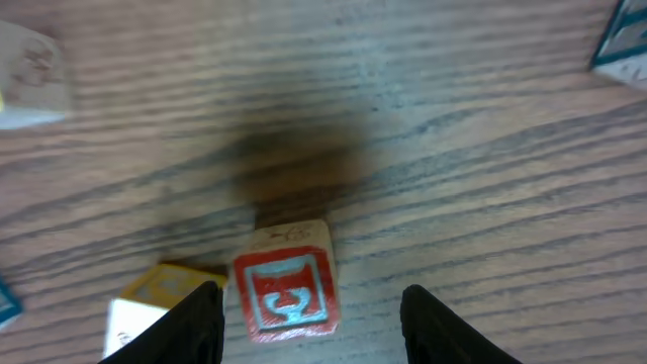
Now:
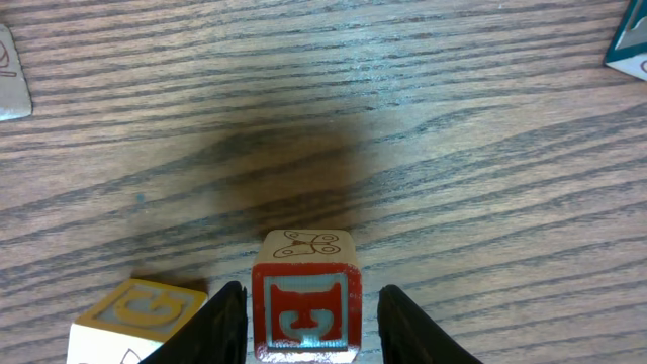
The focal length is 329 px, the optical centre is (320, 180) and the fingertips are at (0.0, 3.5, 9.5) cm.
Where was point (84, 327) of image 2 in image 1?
[127, 301]
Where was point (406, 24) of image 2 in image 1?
[409, 33]
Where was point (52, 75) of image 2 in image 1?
[93, 81]
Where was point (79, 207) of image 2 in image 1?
[114, 199]
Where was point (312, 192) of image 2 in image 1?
[323, 186]
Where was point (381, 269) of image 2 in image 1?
[385, 257]
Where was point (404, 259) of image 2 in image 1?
[406, 247]
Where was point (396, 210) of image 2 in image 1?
[400, 203]
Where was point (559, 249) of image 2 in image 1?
[550, 239]
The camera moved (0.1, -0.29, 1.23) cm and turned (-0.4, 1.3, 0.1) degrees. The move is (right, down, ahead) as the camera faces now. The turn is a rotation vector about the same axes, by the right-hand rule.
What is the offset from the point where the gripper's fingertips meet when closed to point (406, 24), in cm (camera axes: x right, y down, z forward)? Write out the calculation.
Same point in image 1: (409, 33)
Lens distortion: small
Corrected for the turn = (409, 33) rotated by (0.4, -1.3, -0.1) degrees = (401, 31)
Shift in y = 31 - 24 = 7 px, too small to triangulate
Estimated depth ≈ 10.9 cm
Right of the camera = (x - centre x) * depth / focal length = (406 - 320) * 10.9 / 329 = 2.8 cm
Down from the camera = (y - centre y) * depth / focal length = (24 - 180) * 10.9 / 329 = -5.2 cm
From the fingertips = (right, down, depth) - fingertips = (2.8, -5.2, 10.9) - (0.0, 3.5, 9.5) = (2.8, -8.7, 1.4) cm
Between the fingers? no
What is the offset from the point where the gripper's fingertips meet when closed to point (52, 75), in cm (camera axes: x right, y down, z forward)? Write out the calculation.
Same point in image 1: (93, 81)
Lens distortion: small
Corrected for the turn = (93, 81) rotated by (0.4, -1.3, -0.1) degrees = (81, 77)
Shift in x = 81 - 52 = 29 px
Pixels from centre = 81 - 320 = -239 px
Depth = (focal length * move right - pixels from centre * move ahead) / shift = (329 * 0.1 - (-239) * 1.23) / 29 = (32.9 - (-293.97)) / 29 = 326.87 / 29 = 11.3 cm
Right of the camera = (x - centre x) * depth / focal length = (52 - 320) * 11.3 / 329 = -9.2 cm
Down from the camera = (y - centre y) * depth / focal length = (75 - 180) * 11.3 / 329 = -3.6 cm
From the fingertips = (right, down, depth) - fingertips = (-9.2, -3.6, 11.3) - (0.0, 3.5, 9.5) = (-9.2, -7.1, 1.8) cm
Between the fingers? no
